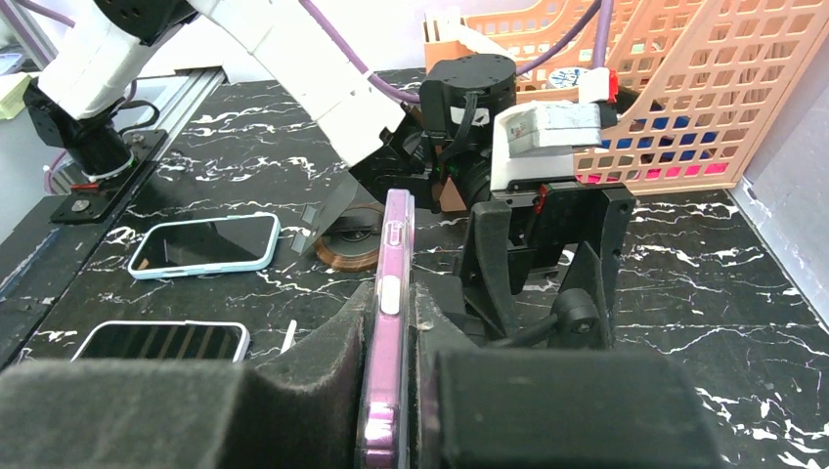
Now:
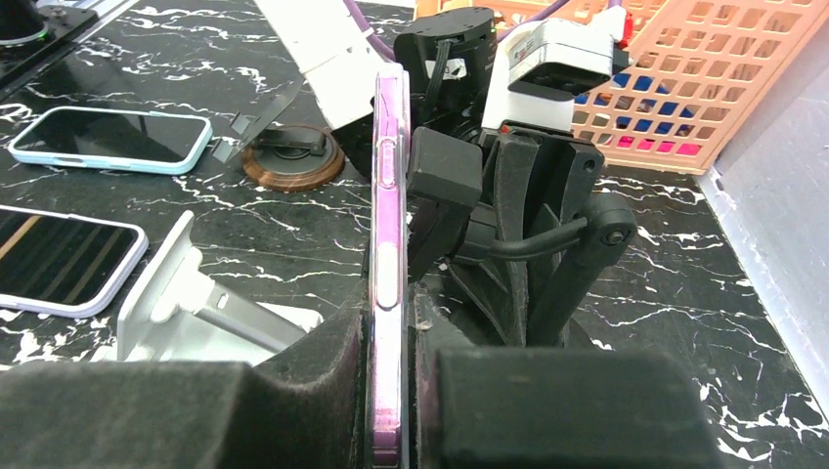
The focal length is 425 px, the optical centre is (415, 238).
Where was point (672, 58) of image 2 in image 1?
[682, 98]
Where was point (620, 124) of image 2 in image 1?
[644, 160]
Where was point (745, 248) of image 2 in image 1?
[788, 255]
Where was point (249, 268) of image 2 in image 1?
hidden
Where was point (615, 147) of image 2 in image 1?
[643, 179]
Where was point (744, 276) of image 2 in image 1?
[790, 284]
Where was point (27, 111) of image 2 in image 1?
[132, 232]
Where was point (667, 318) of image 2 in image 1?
[717, 338]
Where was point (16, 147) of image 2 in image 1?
[133, 267]
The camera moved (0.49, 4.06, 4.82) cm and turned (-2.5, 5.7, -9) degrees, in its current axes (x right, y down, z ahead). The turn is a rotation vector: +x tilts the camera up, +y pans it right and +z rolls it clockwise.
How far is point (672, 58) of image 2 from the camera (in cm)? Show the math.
Match in image 1: (682, 98)
Lens distortion: small
Corrected for the turn = (682, 98) rotated by (2.5, -5.7, 9) degrees = (648, 125)
Disparity in y = 125 - 58 = 67 px
Pixels from centre = 125 - 238 = -113 px
Depth = (focal length · move down - pixels from centre · move ahead) / disparity = (425 · 4.06 - (-113) · 4.82) / 67 = (1725.5 - (-544.66)) / 67 = 2270.16 / 67 = 33.9 cm
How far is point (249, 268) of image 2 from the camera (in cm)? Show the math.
Match in image 1: hidden, so can't triangulate
Depth by eye ≈ 31.4 cm
